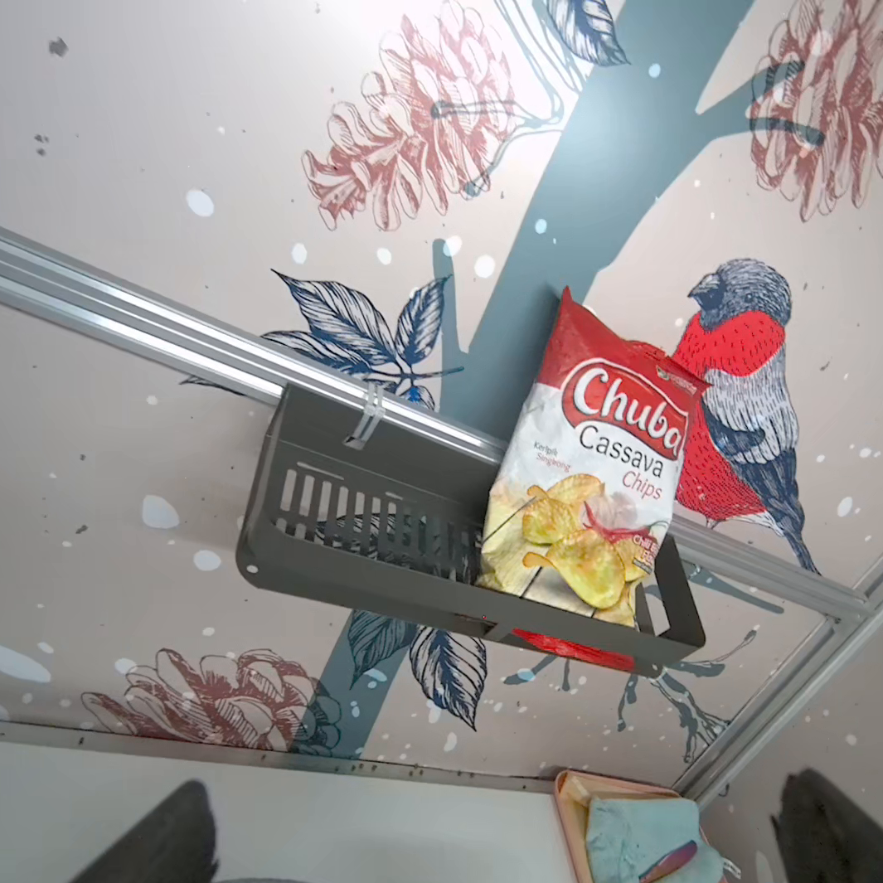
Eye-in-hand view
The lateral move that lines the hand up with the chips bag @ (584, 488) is 3 in right.
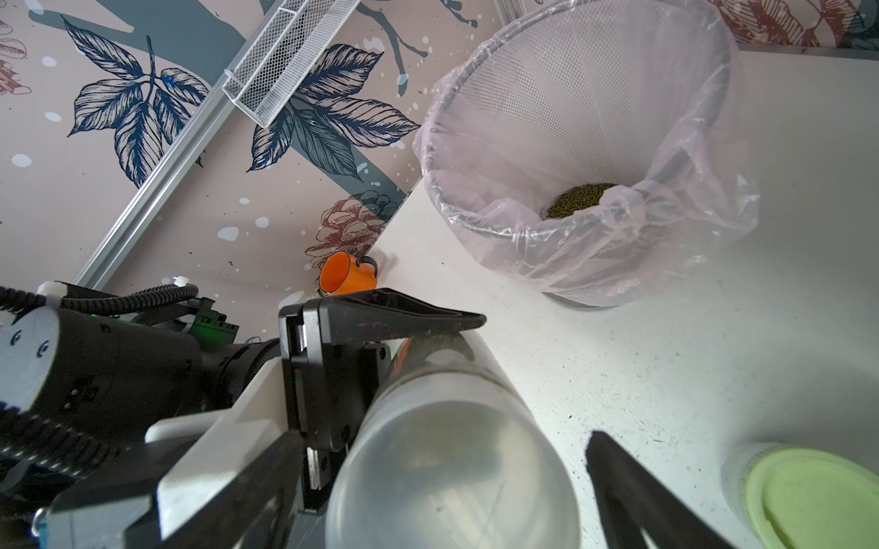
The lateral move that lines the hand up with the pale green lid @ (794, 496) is 9 in right.
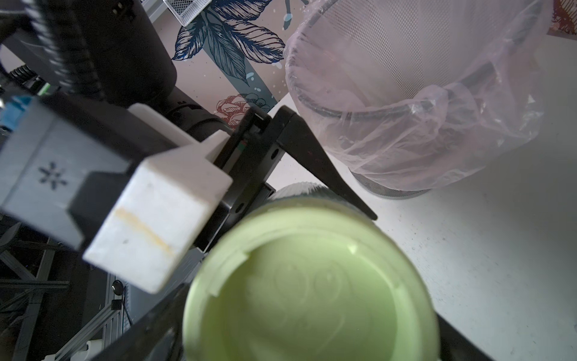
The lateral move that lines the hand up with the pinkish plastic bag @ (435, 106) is 4 in right.
